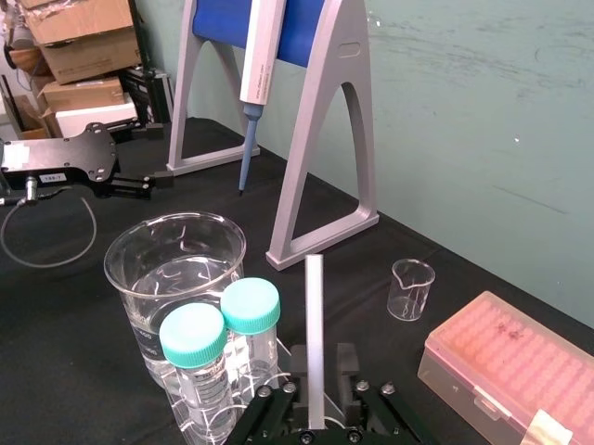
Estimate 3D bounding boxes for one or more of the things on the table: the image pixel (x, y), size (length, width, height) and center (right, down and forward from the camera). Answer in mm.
small glass beaker: [412, 280]; [39, 37, 49]; [109, 68, 354] mm

